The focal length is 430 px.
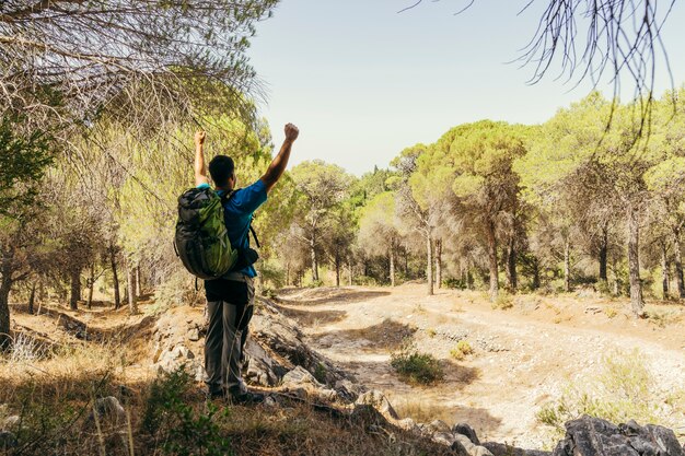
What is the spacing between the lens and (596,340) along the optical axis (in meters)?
13.4

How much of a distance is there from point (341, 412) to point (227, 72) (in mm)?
3935

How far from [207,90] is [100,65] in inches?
43.2

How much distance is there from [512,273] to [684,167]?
1210cm

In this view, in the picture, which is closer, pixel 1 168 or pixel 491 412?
pixel 1 168

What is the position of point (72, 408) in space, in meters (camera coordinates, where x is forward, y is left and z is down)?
(2.83, 1.78, 1.19)

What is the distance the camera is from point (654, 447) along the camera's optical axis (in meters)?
4.08

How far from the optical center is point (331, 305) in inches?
995

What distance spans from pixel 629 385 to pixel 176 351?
8540 mm

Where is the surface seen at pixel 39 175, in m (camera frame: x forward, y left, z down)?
(3.11, 2.20, -0.38)

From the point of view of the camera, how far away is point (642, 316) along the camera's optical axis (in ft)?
47.0

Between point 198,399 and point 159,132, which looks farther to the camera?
point 159,132

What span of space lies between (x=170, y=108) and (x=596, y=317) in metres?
16.1

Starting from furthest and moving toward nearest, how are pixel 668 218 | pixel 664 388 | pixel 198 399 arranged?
pixel 668 218 → pixel 664 388 → pixel 198 399

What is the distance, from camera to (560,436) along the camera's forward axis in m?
7.92

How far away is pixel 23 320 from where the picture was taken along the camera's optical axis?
1318cm

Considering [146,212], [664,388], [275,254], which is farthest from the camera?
[275,254]

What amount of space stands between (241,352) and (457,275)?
36.4 meters

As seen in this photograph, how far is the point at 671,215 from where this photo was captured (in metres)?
14.3

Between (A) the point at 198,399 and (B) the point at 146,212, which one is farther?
(B) the point at 146,212

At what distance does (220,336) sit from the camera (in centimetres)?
330

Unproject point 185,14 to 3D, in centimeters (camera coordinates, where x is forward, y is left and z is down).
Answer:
(486, 178, -242)

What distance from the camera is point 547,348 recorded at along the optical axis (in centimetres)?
1382
